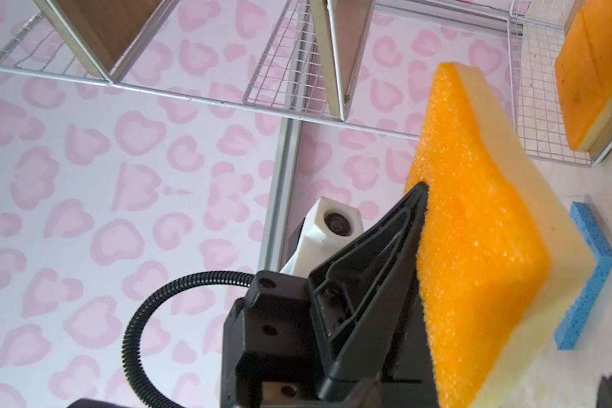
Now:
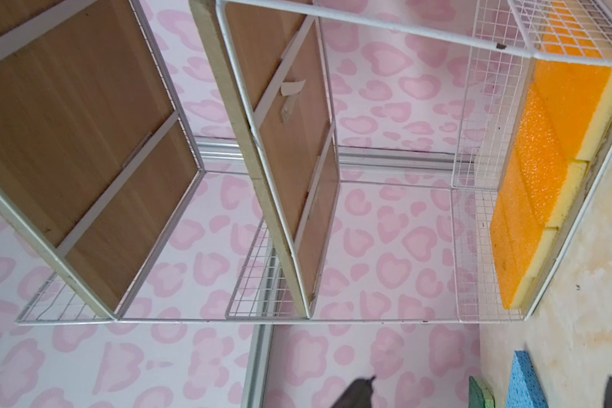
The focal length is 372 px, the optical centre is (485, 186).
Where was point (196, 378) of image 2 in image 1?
[216, 210]
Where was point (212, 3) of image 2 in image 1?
out of view
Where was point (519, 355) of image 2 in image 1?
[578, 206]
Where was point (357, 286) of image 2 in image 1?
[384, 142]
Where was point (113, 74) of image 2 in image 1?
out of view
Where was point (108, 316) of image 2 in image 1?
[103, 77]
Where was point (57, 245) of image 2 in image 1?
out of view
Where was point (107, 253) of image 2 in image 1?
out of view
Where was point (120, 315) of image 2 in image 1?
[118, 77]
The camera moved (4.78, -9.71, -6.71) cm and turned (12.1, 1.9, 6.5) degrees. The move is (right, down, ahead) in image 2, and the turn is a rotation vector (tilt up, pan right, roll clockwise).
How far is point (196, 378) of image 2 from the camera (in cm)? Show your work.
Match in image 1: (216, 210)
Lens distortion: small, but non-square pixels can throw off triangulation
Depth ≈ 65.1 cm
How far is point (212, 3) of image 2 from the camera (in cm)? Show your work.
Match in image 1: out of view, so can't triangulate
Depth ≈ 18.6 cm
